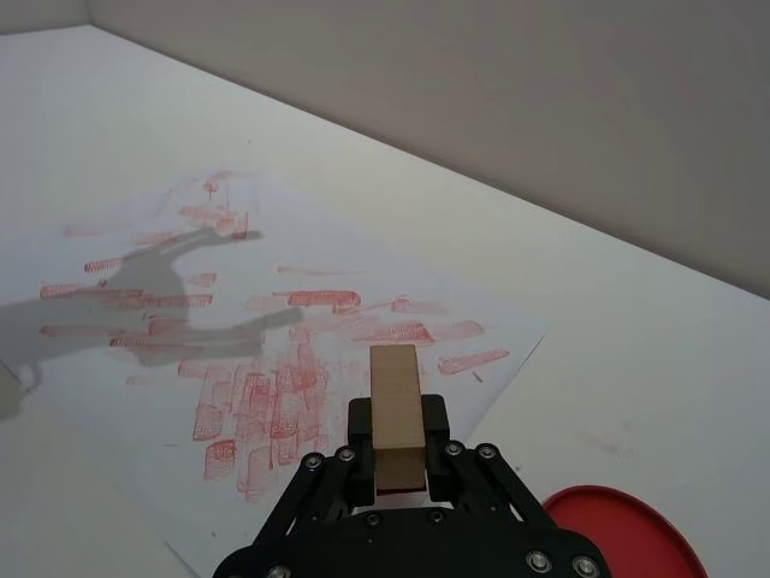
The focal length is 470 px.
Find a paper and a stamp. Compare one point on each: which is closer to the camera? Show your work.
Paper: pixel (277, 361), depth ≈ 24.7 cm
Stamp: pixel (396, 408), depth ≈ 15.8 cm
Compare the depths: 15.8 < 24.7
Closer: stamp
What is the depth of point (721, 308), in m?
0.310
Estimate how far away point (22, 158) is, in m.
0.388
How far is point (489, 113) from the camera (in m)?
0.391
